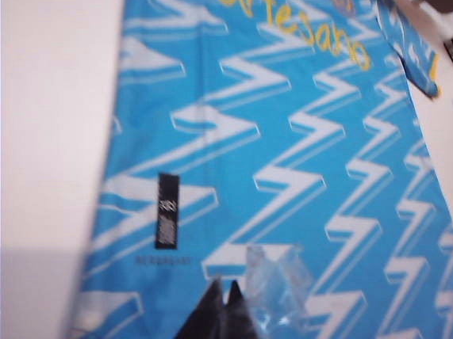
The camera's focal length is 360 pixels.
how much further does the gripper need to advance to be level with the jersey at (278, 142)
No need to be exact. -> 24cm
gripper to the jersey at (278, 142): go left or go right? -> right
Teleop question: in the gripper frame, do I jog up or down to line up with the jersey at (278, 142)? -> down
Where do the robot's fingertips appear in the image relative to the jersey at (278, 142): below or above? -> below
